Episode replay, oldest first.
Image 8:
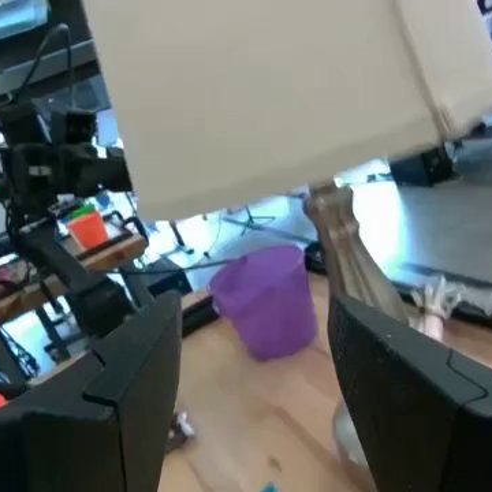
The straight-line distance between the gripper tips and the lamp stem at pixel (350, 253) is 23.9 centimeters.
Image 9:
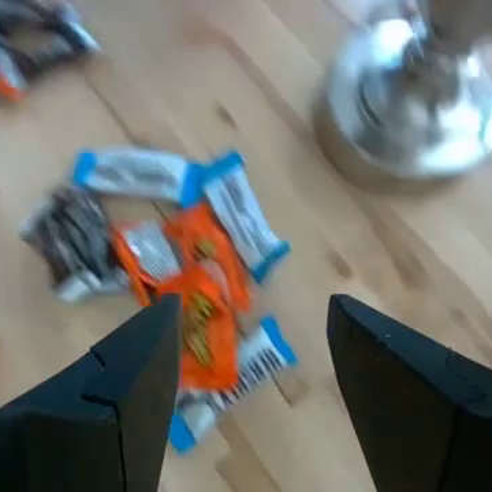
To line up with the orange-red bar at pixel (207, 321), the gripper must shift left.
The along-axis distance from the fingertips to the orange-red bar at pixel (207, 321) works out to 13.8 centimeters.
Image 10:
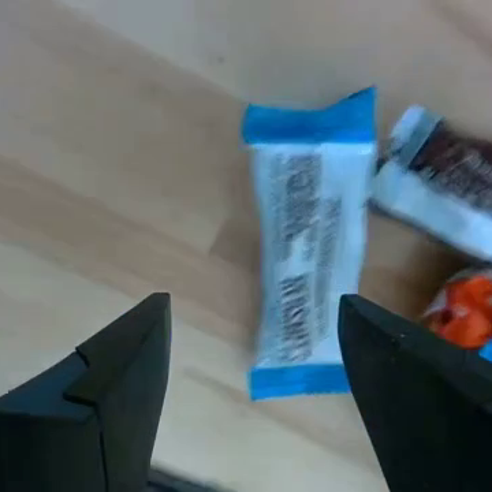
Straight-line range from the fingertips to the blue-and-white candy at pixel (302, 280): 2.1 centimeters.
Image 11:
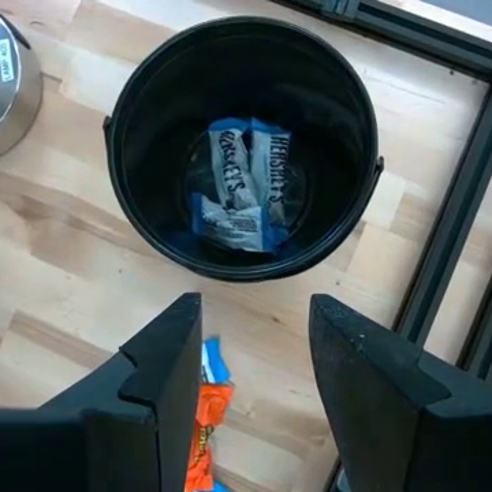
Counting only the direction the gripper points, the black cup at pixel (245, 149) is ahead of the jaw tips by 25.0 centimeters.
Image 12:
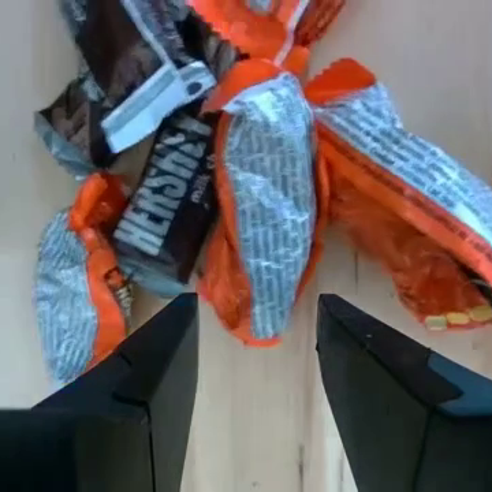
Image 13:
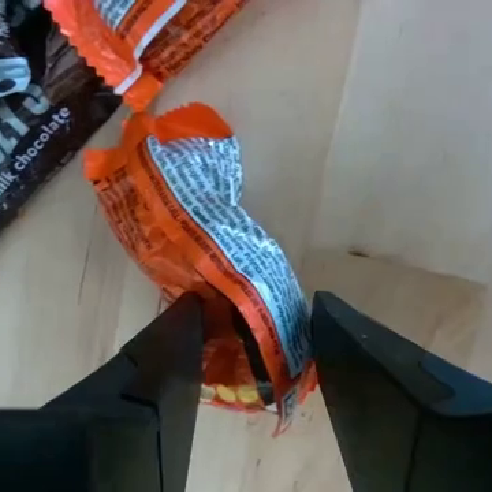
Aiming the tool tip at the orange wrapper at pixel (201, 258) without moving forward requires 1.6 centimeters to the left and 1.9 centimeters up.
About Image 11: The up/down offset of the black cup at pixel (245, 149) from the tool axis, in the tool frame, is 0.3 centimeters up.
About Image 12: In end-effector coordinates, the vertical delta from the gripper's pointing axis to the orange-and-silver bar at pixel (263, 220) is 2.3 centimeters up.
